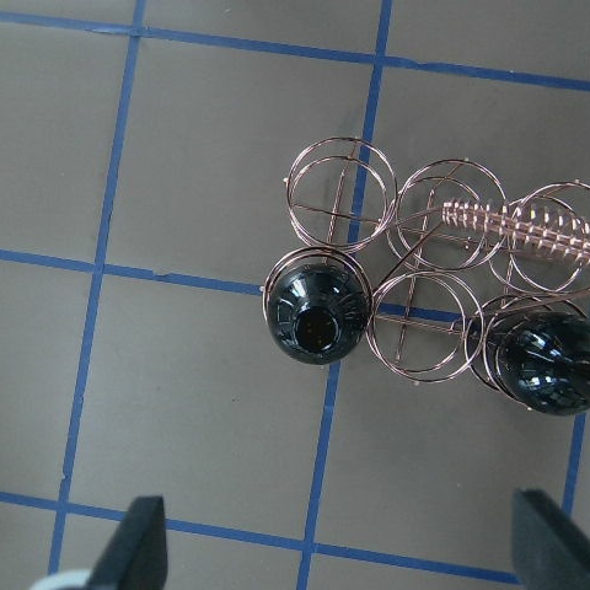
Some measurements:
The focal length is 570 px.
Prompt: For alignment with the wine basket at 536,230, would you move the gripper left or right?
Response: right

Prompt: Along the approach direction, how far must the gripper still advance to reach the wine basket at 536,230 (meters)? Leave out the unit.
Response: 0.08

